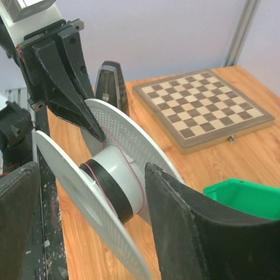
Operator: Please report the distance between the lens and the point at column 9, row 244. Answer in a sentence.
Robot: The z-distance from the camera to the point at column 9, row 244 is 3.5 inches.
Operator: Need to know the nearer one: the point at column 194, row 88 or the point at column 56, row 60. Answer in a sentence.
Robot: Out of the point at column 194, row 88 and the point at column 56, row 60, closest to the camera is the point at column 56, row 60.
Operator: What's the distance from my viewpoint to the spool at column 113, row 175? Answer in a sentence.
Robot: The spool at column 113, row 175 lies at roughly 9.9 inches from the camera.
Operator: How far into the scene is the point at column 52, row 84, counting from the camera? Answer in a sentence.
Robot: The point at column 52, row 84 lies at roughly 10.7 inches from the camera.
Operator: Give me the depth of the point at column 63, row 260. Answer in a sentence.
Robot: The distance from the camera to the point at column 63, row 260 is 17.3 inches.
Operator: distance between the spool at column 113, row 175 and the point at column 52, row 84? Answer in a sentence.
Robot: The direct distance between the spool at column 113, row 175 and the point at column 52, row 84 works out to 4.9 inches.
